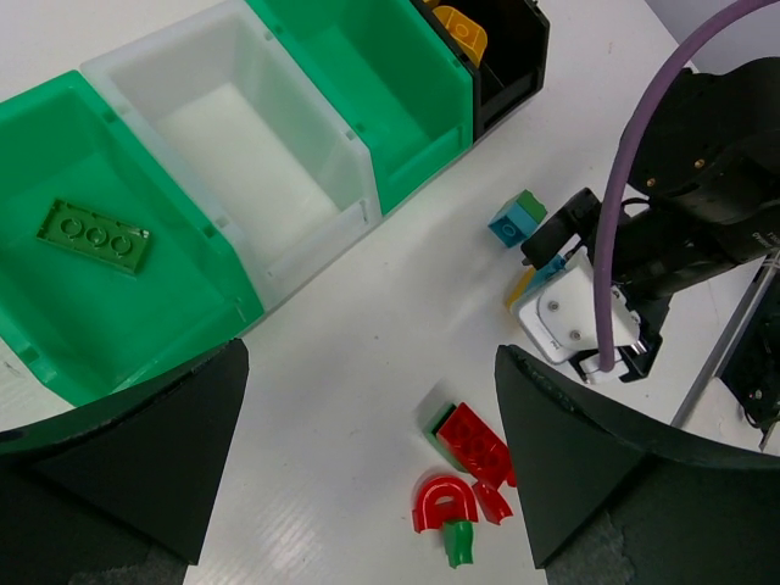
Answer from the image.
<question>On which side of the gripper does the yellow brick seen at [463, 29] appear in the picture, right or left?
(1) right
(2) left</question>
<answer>1</answer>
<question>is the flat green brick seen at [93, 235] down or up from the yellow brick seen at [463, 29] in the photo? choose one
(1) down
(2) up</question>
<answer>1</answer>
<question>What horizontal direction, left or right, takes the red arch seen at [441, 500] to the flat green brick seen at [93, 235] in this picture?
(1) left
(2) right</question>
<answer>1</answer>
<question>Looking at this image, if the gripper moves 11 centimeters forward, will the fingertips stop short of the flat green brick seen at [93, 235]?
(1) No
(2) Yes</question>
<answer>2</answer>
